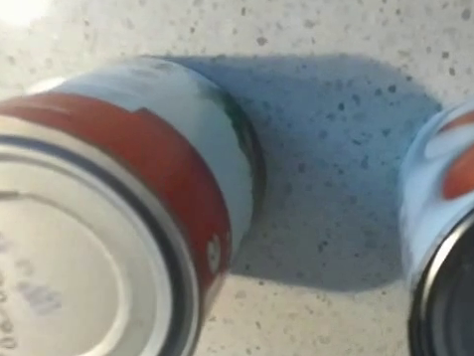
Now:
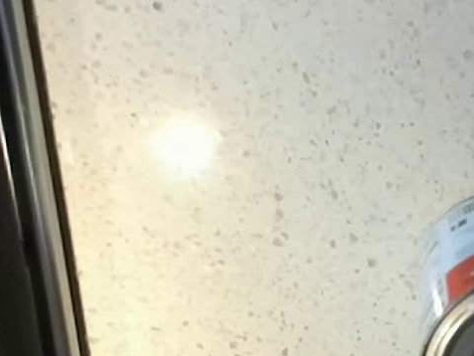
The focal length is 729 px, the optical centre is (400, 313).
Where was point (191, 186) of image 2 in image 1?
out of view
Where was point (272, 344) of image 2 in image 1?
out of view
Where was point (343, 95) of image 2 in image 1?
out of view
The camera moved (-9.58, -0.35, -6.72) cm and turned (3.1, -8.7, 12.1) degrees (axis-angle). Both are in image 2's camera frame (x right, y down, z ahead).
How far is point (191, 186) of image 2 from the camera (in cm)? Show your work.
In image 1: out of view, so can't triangulate
Estimated depth ≈ 32.3 cm
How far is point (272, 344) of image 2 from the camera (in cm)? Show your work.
In image 1: out of view, so can't triangulate
Estimated depth ≈ 35.1 cm
